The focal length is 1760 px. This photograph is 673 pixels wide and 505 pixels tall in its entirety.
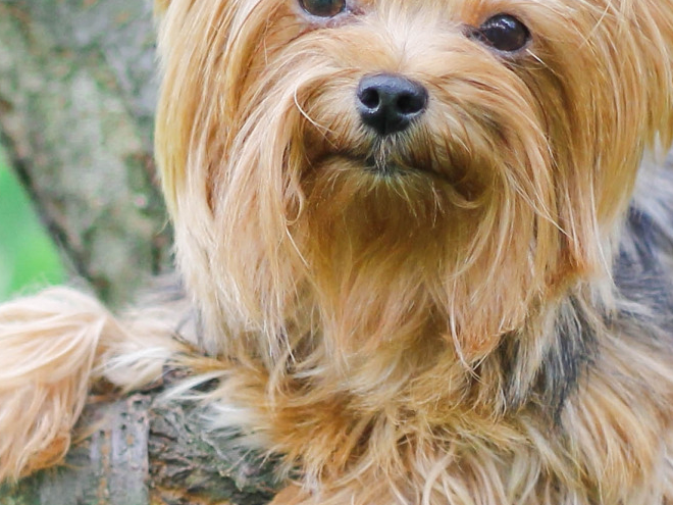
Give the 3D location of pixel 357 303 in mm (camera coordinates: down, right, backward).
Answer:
(88, 33, -3036)

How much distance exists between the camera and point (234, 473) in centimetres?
291

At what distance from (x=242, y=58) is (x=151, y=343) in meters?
0.63

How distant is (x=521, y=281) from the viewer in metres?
2.95

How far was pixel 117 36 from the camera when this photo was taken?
359cm

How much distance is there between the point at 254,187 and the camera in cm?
285

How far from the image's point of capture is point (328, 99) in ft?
8.97

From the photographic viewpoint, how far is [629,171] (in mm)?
2998

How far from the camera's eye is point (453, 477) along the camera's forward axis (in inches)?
118

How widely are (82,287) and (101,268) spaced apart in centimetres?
11

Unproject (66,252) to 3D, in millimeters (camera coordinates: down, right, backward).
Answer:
(-1, -586, -3792)

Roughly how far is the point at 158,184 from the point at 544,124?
943mm

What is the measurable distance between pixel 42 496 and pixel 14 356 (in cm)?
30

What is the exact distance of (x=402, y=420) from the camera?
3101 mm

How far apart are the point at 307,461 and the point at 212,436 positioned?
0.18 meters

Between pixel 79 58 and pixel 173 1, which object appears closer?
pixel 173 1

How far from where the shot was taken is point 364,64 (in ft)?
8.96

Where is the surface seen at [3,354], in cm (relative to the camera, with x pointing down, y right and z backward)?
(18, -58, -301)

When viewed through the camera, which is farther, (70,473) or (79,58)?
(79,58)

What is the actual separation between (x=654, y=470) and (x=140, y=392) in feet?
2.93
